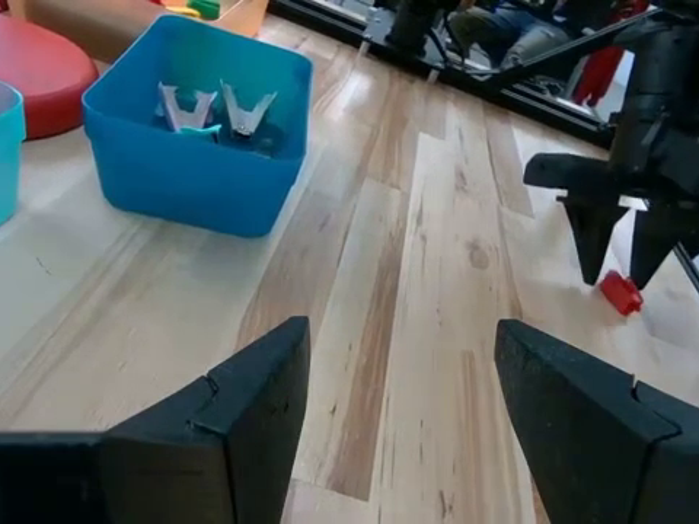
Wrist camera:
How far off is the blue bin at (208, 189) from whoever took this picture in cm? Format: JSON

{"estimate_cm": 28.5}

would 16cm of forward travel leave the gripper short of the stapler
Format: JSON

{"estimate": true}

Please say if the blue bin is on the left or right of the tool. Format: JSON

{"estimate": "left"}

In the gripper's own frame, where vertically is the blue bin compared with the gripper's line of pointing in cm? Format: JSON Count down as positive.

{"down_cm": -0.2}

